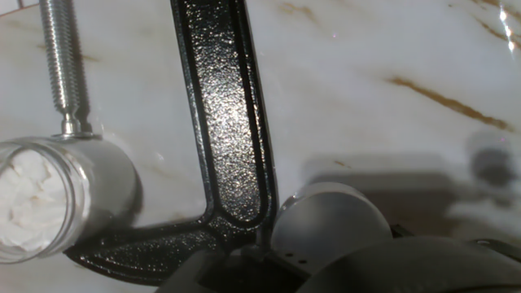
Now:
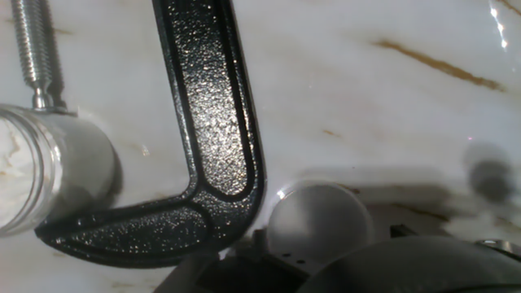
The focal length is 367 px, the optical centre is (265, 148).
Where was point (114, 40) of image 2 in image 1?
[139, 68]
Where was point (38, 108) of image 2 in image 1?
[66, 134]
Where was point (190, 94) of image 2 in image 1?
[209, 124]
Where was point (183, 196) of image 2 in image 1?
[199, 221]
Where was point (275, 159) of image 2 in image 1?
[287, 187]
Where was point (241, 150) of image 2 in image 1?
[255, 179]
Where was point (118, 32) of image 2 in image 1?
[143, 60]
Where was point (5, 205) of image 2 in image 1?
[37, 228]
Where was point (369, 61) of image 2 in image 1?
[382, 97]
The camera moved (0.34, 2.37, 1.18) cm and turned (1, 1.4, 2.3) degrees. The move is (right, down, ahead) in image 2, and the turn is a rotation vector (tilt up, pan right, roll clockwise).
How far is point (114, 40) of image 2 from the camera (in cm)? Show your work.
Same point in image 1: (139, 68)
Lens distortion: small
With the camera's turn undone = (139, 68) rotated by (-1, -1.4, -2.3) degrees = (126, 79)
Shift in y = 79 - 40 = 39 px
Pixels from centre = 79 - 148 = -69 px
Depth = (focal length · move down - pixels from centre · move ahead) / shift = (367 · 2.37 - (-69) · 1.18) / 39 = (869.79 - (-81.42)) / 39 = 951.21 / 39 = 24.4 cm
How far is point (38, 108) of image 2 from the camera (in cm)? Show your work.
Same point in image 1: (66, 134)
Lens distortion: small
With the camera's turn undone = (66, 134) rotated by (-1, -1.4, -2.3) degrees = (54, 149)
Shift in y = 149 - 108 = 41 px
Pixels from centre = 149 - 148 = 1 px
Depth = (focal length · move down - pixels from centre · move ahead) / shift = (367 · 2.37 - 1 · 1.18) / 41 = (869.79 - 1.18) / 41 = 868.61 / 41 = 21.2 cm
